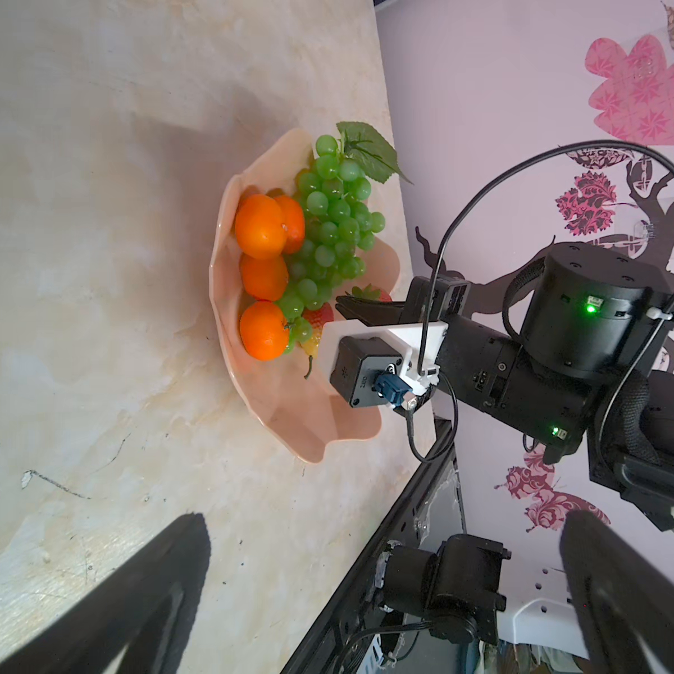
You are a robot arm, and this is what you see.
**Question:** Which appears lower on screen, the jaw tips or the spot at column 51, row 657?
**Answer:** the spot at column 51, row 657

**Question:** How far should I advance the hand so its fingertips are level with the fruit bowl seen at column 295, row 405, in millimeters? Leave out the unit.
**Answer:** 196

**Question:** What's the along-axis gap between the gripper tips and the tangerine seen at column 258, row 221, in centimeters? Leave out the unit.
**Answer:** 19.7

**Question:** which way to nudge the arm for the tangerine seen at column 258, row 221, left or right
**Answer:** left

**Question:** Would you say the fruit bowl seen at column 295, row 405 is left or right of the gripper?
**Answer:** left

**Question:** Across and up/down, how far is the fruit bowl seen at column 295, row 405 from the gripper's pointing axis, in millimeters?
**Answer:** left by 72, down by 117

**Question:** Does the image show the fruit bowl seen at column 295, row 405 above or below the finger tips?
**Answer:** above

